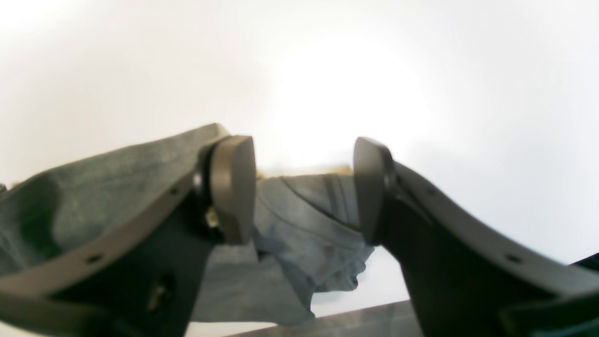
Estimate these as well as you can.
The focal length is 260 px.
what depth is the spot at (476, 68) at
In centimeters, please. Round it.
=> 23
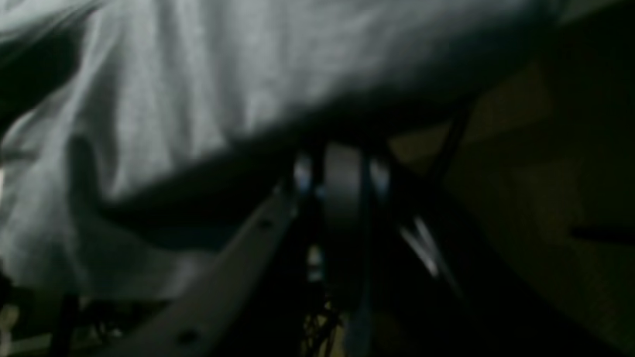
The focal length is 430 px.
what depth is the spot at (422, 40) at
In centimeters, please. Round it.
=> 9
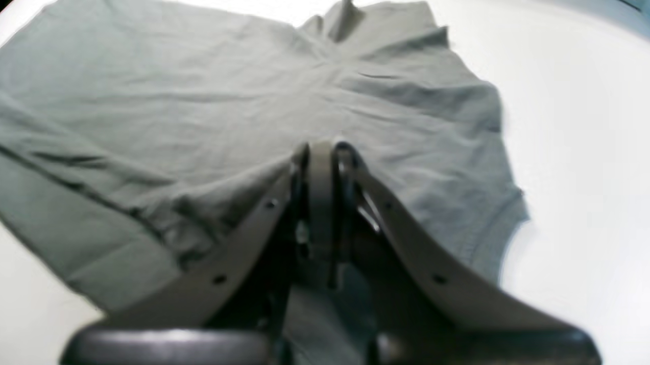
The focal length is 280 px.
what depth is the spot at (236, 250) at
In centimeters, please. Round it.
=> 7
